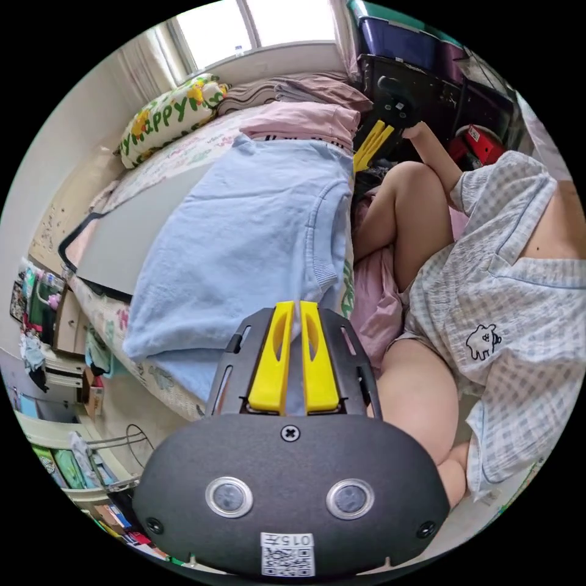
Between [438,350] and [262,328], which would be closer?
[262,328]

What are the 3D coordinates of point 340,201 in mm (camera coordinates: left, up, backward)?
(-83, 174, -273)

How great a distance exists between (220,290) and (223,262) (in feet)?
0.138

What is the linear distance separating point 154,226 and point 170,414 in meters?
0.459

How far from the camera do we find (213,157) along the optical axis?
453mm

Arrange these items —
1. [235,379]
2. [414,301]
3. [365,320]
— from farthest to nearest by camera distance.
[365,320]
[414,301]
[235,379]

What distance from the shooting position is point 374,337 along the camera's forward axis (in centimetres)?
46.6

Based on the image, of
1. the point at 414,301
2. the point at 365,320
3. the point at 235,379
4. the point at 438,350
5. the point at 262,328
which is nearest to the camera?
the point at 235,379

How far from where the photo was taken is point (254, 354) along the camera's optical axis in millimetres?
80

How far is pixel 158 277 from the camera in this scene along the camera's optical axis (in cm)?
23.8

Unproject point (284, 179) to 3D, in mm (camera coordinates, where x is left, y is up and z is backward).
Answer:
(20, 241, -298)

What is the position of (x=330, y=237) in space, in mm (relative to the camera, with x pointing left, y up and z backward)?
(-53, 90, -243)

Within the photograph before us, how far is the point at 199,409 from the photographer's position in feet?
0.671

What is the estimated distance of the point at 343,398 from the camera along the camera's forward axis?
0.062 m

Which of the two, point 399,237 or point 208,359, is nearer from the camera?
point 208,359

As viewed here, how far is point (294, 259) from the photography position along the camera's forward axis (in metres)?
0.228

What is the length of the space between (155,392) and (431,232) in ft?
2.355

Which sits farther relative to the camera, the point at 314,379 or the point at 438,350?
the point at 438,350

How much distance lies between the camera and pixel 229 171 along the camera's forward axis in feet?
1.062

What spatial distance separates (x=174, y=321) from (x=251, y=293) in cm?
12.8

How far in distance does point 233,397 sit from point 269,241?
0.705 feet

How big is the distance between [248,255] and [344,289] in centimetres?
14.6

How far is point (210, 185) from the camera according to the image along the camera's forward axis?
29.9 centimetres
